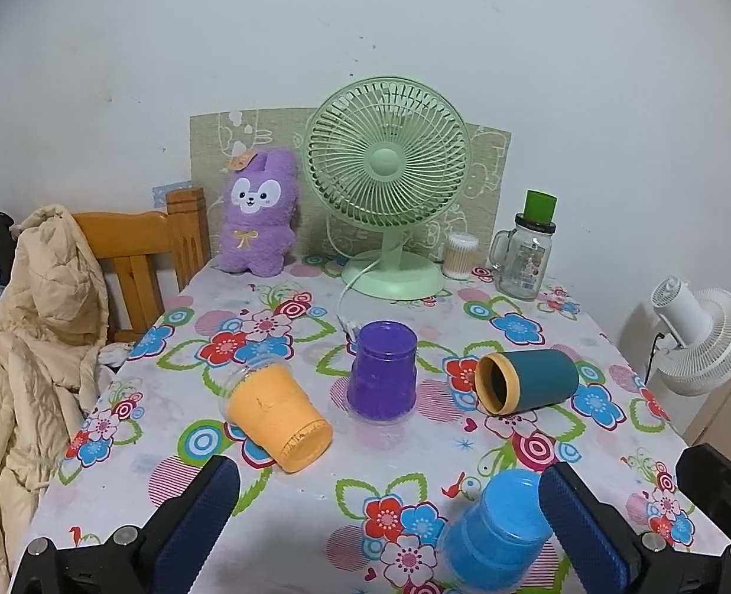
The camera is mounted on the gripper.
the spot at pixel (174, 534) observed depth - 6.1 centimetres.
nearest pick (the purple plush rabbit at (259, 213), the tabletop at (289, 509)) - The tabletop.
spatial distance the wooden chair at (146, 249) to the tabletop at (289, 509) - 62.6 centimetres.
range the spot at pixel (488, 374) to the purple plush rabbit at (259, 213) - 43.6 centimetres.
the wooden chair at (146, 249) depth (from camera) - 65.0 centimetres.
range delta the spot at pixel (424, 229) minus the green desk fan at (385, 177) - 25.6 centimetres.
